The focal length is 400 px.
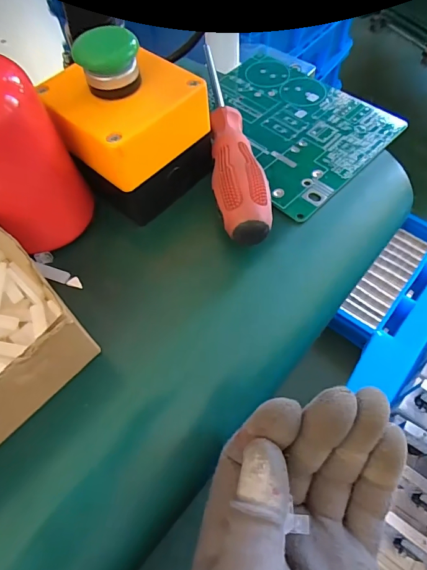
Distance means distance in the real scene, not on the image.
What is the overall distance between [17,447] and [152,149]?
166mm

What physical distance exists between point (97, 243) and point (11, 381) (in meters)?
0.108

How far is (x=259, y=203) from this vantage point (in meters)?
0.217

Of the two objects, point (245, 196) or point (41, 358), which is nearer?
point (41, 358)

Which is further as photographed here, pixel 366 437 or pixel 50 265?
pixel 50 265

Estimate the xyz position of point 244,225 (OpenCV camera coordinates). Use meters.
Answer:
(0.017, -0.033, 0.217)

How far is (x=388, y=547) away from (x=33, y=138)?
0.333 meters

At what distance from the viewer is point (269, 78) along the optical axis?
0.322 metres

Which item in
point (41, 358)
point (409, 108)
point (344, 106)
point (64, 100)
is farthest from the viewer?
point (409, 108)

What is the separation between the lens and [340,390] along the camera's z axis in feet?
0.572

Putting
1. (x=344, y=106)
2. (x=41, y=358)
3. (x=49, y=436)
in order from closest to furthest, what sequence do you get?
(x=41, y=358) < (x=49, y=436) < (x=344, y=106)

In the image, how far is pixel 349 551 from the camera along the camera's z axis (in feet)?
0.592

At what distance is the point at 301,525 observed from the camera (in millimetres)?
182

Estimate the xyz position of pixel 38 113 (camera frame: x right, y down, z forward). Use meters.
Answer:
(-0.087, -0.085, 0.198)

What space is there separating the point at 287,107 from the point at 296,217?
10.9 cm

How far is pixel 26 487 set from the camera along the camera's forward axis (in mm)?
194

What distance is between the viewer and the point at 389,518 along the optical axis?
253mm

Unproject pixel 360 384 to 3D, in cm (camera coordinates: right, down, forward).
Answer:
(9.4, 6.3, 25.3)

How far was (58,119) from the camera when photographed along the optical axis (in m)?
0.220

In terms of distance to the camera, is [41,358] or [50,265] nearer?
[41,358]

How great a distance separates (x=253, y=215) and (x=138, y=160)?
6.8 cm

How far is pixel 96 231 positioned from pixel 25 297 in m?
0.060

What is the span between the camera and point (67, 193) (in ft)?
0.741
